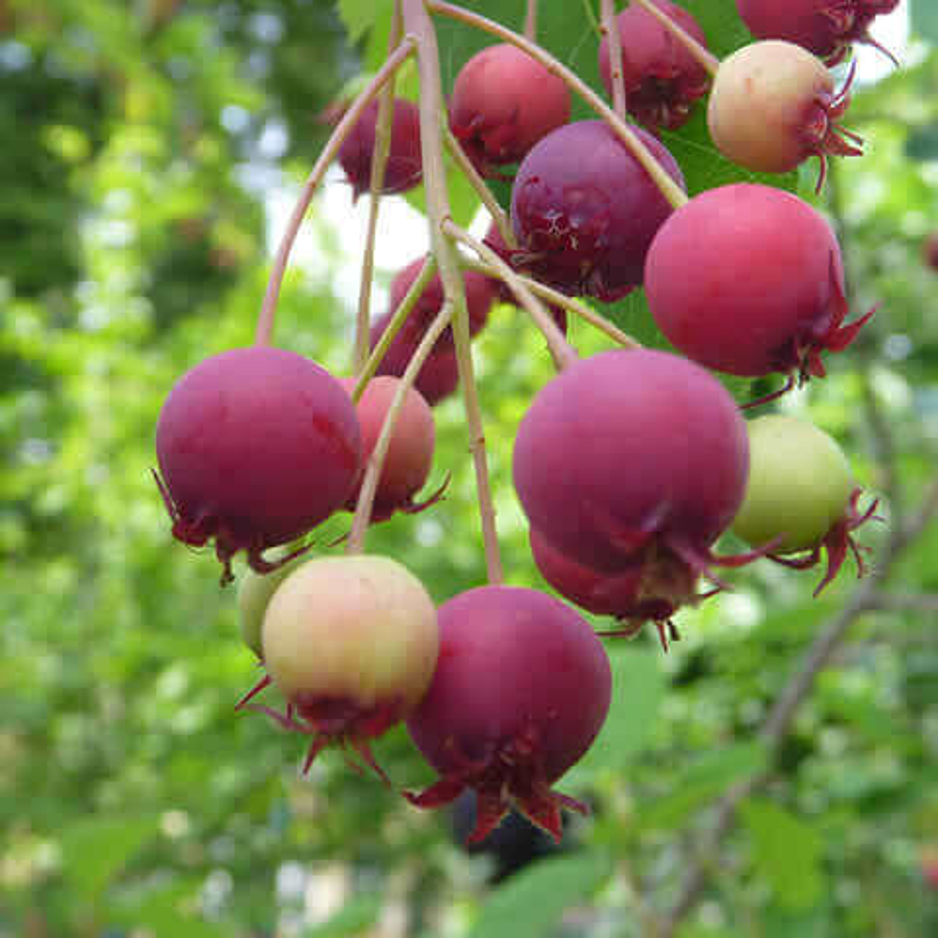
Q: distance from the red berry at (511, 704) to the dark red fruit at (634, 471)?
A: roughly 14 millimetres
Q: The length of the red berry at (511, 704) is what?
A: 12 millimetres, roughly.
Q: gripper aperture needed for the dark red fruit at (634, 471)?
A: Best guess: 10 millimetres.
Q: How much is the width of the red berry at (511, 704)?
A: Best guess: 8 millimetres.
